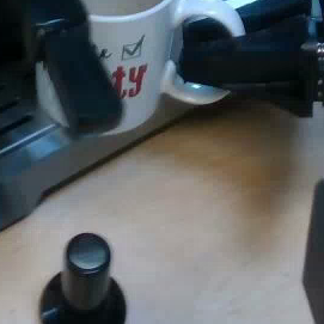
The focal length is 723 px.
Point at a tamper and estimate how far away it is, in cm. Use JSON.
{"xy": [84, 300], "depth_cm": 38.5}
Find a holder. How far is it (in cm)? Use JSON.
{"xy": [54, 43], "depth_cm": 29.0}
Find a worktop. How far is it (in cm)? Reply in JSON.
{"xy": [227, 216], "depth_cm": 46.5}
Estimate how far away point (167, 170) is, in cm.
48.9
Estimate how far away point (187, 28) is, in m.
0.419
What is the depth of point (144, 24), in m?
0.374
